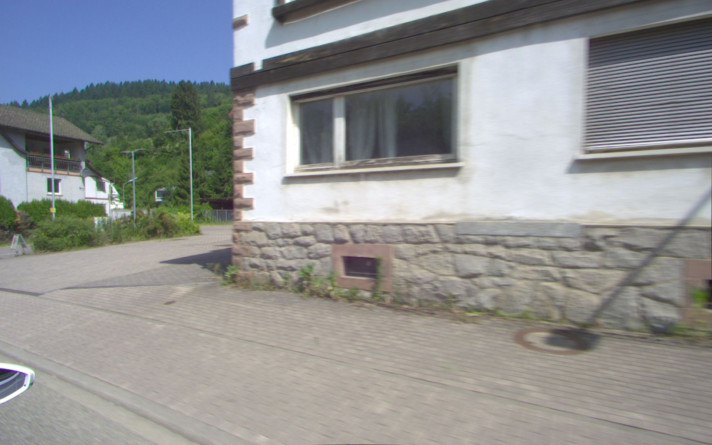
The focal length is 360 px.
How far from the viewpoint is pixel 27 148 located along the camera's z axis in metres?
29.7

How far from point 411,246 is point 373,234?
640 mm

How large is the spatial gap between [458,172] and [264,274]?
3.81 metres

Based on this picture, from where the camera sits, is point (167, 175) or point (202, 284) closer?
point (202, 284)

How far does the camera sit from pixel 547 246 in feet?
14.8

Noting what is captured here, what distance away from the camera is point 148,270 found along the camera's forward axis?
31.7 feet

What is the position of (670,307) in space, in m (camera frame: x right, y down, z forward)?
(3.44, 0.82, 3.99)

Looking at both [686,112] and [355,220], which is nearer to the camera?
[686,112]

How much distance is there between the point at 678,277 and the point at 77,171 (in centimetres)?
4162

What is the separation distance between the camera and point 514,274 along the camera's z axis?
471cm

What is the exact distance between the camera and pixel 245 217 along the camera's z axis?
6.93 m

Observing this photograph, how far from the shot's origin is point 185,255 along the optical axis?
40.1 feet

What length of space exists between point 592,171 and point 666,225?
3.07 feet

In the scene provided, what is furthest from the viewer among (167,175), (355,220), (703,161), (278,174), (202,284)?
(167,175)

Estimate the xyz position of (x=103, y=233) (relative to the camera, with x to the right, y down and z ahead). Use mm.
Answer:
(-13059, 182, 18809)

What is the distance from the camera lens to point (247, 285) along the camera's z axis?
662cm

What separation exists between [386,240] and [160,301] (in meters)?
4.09

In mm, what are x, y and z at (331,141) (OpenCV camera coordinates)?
(-451, -1503, 6519)

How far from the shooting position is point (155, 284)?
24.9 feet

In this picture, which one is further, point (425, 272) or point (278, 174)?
point (278, 174)

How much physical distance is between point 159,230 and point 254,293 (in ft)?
58.0

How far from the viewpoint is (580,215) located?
4.41m

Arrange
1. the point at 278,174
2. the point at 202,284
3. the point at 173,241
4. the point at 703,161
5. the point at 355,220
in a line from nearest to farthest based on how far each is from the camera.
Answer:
the point at 703,161, the point at 355,220, the point at 278,174, the point at 202,284, the point at 173,241
